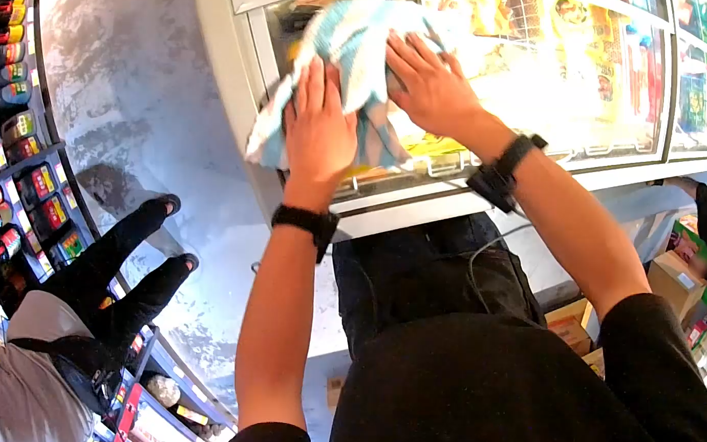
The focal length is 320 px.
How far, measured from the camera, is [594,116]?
567 mm

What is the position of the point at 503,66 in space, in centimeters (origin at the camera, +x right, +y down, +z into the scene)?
(34.4, -37.7, 62.1)

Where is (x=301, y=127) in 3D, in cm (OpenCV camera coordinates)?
(-6.6, -11.7, 37.9)

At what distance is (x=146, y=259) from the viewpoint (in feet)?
4.50

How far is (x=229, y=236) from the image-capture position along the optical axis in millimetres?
1436

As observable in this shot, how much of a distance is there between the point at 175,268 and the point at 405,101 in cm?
127.4

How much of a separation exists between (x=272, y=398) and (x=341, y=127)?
12.04 inches

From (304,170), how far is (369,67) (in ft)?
0.50

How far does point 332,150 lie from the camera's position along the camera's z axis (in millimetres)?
358

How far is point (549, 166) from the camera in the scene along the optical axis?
27.3 cm

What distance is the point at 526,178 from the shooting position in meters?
0.28

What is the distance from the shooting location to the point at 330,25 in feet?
1.10

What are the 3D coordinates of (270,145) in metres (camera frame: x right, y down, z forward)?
(-0.113, -0.104, 0.413)

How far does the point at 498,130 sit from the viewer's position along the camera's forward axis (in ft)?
1.00

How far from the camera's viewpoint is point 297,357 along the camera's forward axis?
0.28 m

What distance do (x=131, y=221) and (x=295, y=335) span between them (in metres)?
1.01
